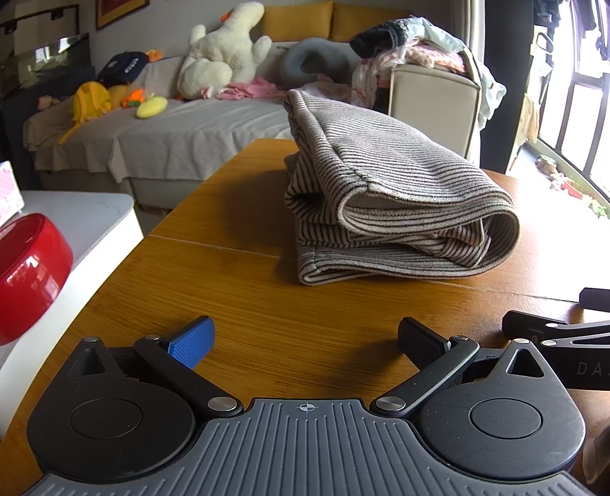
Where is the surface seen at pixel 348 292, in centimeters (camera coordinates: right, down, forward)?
(2.8, 2.5, 18.0)

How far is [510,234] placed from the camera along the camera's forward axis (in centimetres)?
17.1

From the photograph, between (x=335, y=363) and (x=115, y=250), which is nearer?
(x=335, y=363)

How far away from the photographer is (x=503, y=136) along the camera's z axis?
0.992 metres

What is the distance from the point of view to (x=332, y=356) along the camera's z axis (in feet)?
0.474

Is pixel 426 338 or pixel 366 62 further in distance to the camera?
pixel 366 62

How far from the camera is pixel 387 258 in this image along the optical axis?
19.0cm

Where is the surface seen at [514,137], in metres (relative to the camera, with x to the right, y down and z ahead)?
(0.985, -0.537, 0.995)

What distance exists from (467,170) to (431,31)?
0.673 meters

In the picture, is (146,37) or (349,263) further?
(146,37)

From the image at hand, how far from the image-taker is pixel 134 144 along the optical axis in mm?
951

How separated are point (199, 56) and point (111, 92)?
0.711 metres

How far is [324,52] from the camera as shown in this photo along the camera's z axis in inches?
40.44

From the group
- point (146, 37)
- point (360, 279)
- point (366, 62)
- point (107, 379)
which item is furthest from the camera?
point (146, 37)

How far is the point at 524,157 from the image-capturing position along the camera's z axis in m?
2.329

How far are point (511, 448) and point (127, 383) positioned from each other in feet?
0.316

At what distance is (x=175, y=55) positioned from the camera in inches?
56.14

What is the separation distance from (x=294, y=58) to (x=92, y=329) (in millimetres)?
1314

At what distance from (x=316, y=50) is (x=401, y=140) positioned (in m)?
1.149

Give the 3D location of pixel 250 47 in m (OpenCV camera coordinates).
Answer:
(-0.258, -0.965, 1.076)

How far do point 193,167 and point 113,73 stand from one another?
121.4cm

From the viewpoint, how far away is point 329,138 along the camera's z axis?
0.616 feet

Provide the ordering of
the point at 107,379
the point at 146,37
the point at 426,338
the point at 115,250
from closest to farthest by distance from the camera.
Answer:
the point at 107,379 → the point at 426,338 → the point at 115,250 → the point at 146,37
